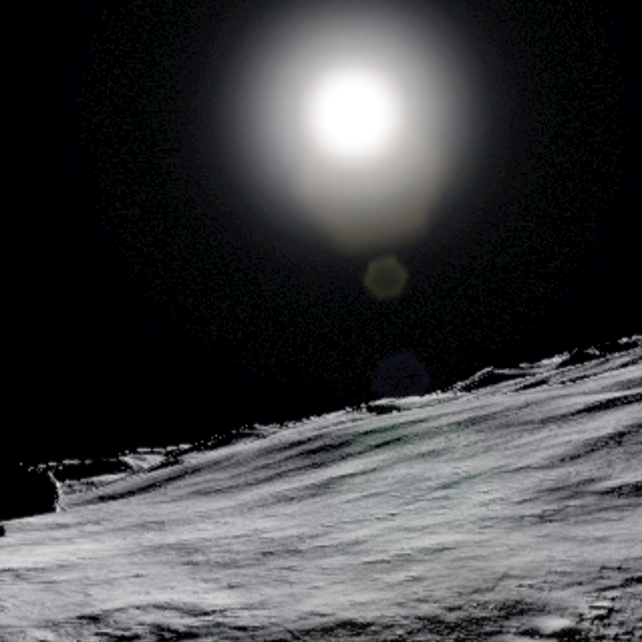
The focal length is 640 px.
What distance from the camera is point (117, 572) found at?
34309mm

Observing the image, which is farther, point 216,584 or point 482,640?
point 216,584

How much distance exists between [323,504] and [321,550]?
18.1 metres

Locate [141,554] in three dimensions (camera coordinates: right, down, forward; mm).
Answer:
(-10462, 14195, 40130)

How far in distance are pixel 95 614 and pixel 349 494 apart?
93.9 feet

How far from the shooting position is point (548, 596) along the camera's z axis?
19960 mm

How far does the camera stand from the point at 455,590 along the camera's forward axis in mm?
22496

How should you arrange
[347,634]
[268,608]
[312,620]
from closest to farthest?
[347,634] < [312,620] < [268,608]

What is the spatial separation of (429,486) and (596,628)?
1176 inches

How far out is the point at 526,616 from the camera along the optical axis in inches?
744

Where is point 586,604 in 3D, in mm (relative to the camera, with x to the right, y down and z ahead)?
(8113, 8675, 18650)

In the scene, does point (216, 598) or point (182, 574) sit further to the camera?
point (182, 574)

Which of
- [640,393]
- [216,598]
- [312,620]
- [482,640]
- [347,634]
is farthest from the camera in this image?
[640,393]

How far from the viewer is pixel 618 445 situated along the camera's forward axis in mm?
42835

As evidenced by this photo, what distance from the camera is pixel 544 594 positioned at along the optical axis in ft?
66.3

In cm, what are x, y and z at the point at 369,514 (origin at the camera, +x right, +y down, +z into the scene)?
(329, 1241, 4064)

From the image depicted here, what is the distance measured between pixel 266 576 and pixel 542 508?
539 inches

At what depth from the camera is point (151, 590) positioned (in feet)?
96.8

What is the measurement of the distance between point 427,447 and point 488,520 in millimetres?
41337

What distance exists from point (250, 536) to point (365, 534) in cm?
956

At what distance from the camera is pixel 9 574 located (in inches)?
1465

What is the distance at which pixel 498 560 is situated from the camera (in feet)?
80.7

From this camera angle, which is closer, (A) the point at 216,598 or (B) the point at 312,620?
(B) the point at 312,620
